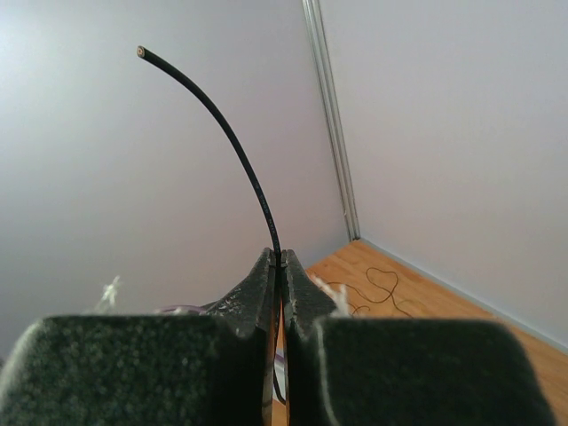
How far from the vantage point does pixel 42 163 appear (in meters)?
0.699

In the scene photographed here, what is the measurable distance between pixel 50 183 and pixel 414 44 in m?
0.802

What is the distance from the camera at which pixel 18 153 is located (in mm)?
675

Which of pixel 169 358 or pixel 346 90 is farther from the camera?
pixel 346 90

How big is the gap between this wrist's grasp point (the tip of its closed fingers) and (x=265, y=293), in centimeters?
5.4

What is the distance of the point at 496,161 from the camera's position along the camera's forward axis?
0.641 metres

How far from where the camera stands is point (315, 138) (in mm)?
1022

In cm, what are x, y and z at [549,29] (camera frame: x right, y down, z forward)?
(38.7, -26.1, 49.4)

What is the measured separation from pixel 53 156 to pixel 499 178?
889 mm

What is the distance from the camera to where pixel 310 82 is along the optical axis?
37.76 inches

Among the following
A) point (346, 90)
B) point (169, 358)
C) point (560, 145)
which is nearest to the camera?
point (169, 358)

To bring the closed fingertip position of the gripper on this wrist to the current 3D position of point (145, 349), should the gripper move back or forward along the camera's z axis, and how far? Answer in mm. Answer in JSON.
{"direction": "back", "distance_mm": 117}

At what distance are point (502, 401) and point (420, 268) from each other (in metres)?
1.026

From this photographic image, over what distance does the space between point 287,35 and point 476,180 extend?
578mm

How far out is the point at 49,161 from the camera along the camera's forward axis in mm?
704

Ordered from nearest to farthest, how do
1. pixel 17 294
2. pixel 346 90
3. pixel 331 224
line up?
1. pixel 17 294
2. pixel 346 90
3. pixel 331 224

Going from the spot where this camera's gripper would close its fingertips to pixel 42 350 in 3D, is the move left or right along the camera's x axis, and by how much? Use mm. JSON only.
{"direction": "left", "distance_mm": 16}

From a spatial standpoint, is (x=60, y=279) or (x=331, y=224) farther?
(x=331, y=224)

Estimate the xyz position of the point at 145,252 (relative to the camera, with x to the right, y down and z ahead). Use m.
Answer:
(-0.339, 0.104, 0.860)

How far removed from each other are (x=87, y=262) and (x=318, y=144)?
2.256ft

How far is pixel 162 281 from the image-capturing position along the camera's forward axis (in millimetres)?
904

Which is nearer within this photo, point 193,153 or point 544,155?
point 544,155

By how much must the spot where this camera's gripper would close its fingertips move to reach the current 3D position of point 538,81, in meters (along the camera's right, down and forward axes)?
(0.405, -0.221, 0.380)

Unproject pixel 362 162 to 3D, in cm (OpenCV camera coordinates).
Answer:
(23.6, -14.0, 100.6)

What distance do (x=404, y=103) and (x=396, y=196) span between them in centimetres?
26.4

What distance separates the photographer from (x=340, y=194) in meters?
1.135

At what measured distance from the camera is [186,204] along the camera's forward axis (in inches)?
34.57
